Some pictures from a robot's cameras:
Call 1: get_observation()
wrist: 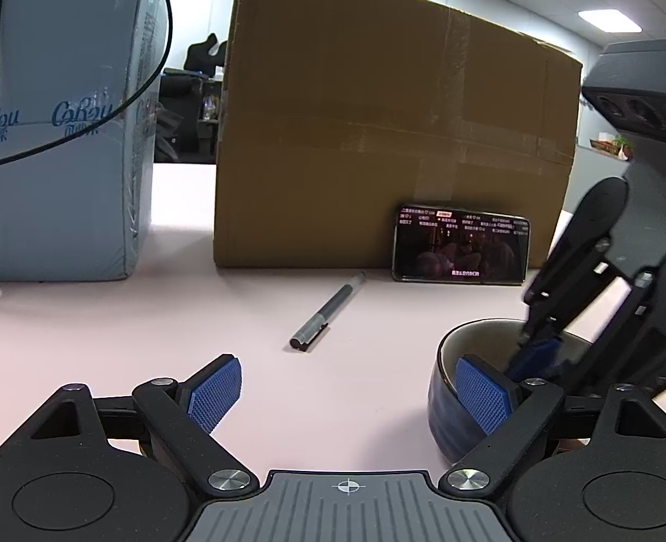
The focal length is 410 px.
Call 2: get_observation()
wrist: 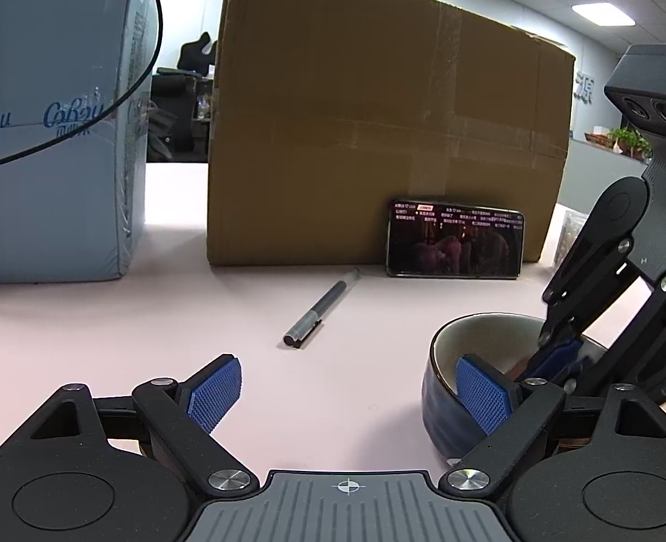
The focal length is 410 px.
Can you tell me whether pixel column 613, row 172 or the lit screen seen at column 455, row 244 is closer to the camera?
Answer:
The lit screen seen at column 455, row 244 is nearer.
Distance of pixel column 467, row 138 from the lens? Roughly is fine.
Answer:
It's roughly 15in from the lens.
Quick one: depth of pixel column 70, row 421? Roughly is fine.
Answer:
Close to 3in.
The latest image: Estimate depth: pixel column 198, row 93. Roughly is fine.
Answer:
Maybe 97in.
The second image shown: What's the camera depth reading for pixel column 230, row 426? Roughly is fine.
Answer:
About 7in from the camera.
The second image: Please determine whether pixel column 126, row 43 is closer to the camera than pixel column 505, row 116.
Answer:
Yes.
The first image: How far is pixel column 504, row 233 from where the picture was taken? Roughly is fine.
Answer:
That's 16in.
